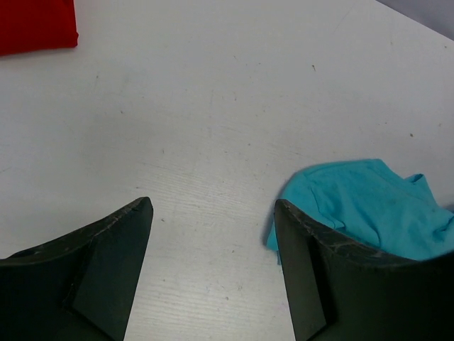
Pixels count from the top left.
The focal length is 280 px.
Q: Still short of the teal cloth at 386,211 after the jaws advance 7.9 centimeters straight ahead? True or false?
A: True.
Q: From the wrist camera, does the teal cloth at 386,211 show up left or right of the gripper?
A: Right.
